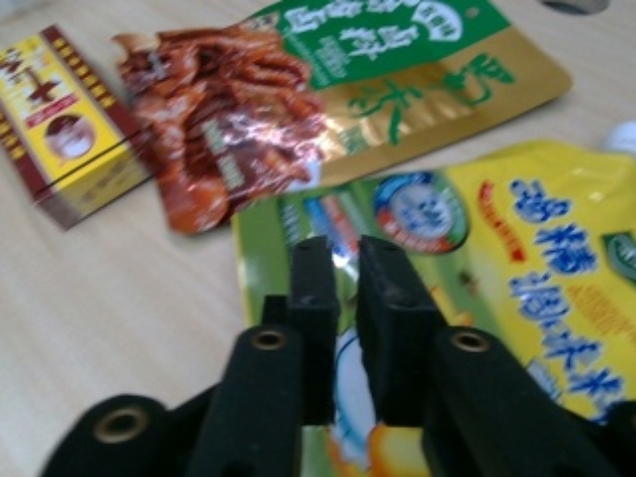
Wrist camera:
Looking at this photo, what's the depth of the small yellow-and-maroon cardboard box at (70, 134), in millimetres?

205 mm.

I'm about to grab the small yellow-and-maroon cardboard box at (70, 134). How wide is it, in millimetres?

roughly 56 mm

